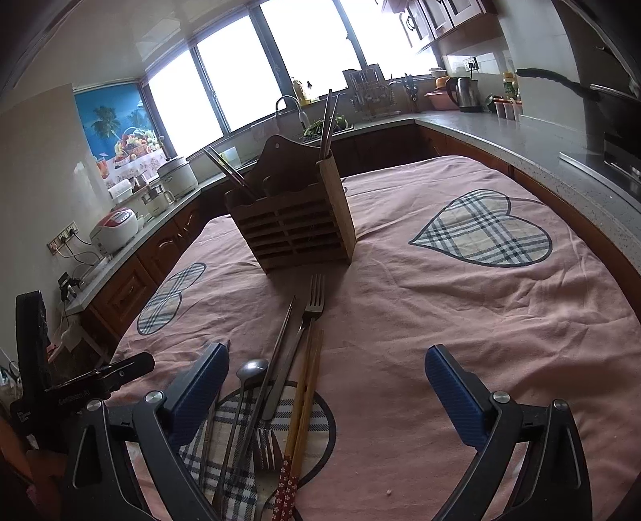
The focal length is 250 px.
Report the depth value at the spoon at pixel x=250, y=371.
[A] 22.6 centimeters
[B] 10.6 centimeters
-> [A]
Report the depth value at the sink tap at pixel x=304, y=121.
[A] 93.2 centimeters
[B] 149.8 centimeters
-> [B]
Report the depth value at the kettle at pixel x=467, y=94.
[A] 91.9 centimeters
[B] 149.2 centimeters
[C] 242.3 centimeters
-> [A]
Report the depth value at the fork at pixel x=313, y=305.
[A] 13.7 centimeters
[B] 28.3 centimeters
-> [B]
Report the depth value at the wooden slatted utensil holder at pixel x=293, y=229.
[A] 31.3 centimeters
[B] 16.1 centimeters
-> [A]
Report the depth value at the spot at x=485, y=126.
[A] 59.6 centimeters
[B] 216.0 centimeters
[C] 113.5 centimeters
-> [A]
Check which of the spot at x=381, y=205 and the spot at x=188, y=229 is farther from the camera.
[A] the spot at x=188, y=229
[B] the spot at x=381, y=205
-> [A]
